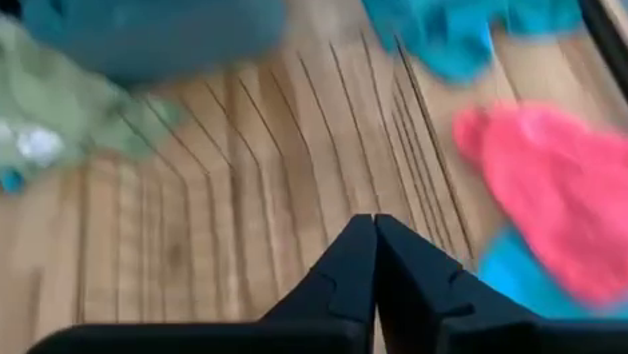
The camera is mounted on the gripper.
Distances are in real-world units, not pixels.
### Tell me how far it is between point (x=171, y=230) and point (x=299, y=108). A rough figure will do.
~19 cm

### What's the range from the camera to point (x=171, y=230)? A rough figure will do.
~46 cm

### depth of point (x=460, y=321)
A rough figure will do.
~6 cm

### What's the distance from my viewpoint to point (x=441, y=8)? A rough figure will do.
~43 cm

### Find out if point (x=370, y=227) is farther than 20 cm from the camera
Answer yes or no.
no

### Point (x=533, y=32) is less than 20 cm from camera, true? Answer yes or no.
no

